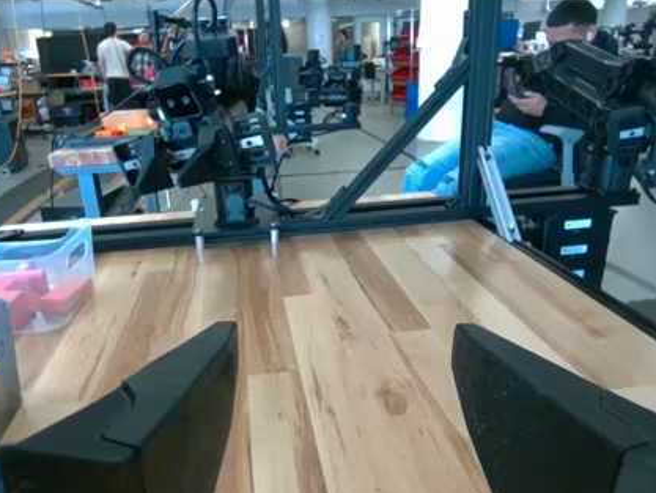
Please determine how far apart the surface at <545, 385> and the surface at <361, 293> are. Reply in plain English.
The distance from the surface at <545, 385> to the surface at <361, 293> is 0.492 metres.
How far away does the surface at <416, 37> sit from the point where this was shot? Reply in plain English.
The scene depth at the surface at <416, 37> is 4.376 metres.
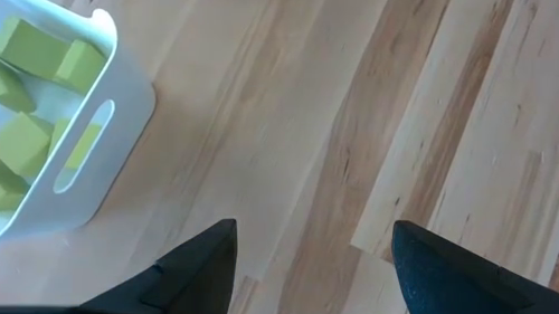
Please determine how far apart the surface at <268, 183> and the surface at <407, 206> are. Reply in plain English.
The distance from the surface at <268, 183> to the surface at <407, 206> is 0.098 metres.
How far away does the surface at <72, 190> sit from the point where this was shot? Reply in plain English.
The scene depth at the surface at <72, 190> is 0.210 metres.
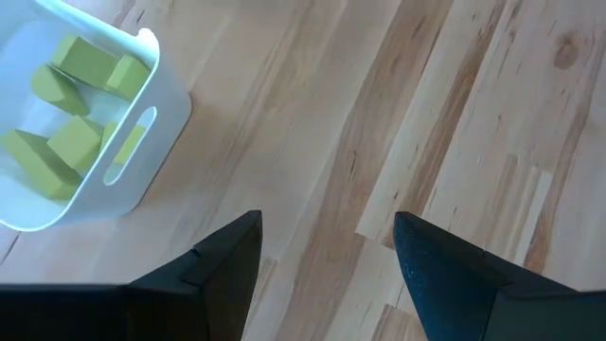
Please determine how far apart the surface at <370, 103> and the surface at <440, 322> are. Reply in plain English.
The distance from the surface at <370, 103> to the surface at <440, 322> is 0.212 metres.
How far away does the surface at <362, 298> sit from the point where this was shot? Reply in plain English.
The scene depth at the surface at <362, 298> is 0.240 metres.
